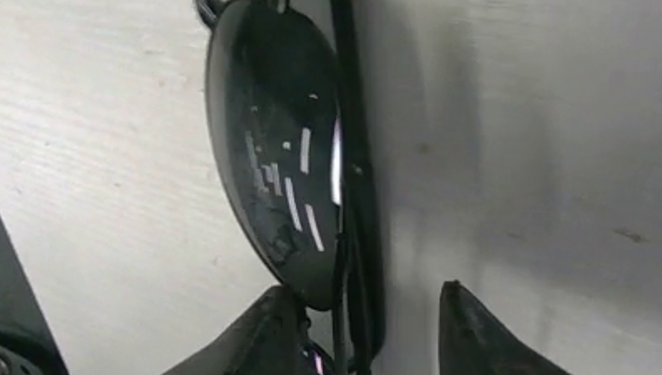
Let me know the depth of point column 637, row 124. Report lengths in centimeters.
12.2 cm
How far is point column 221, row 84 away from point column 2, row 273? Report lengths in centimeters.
20.1 cm
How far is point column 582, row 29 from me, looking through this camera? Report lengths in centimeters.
11.9 cm
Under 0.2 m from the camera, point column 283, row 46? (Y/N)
Y
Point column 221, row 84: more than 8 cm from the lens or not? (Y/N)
Y
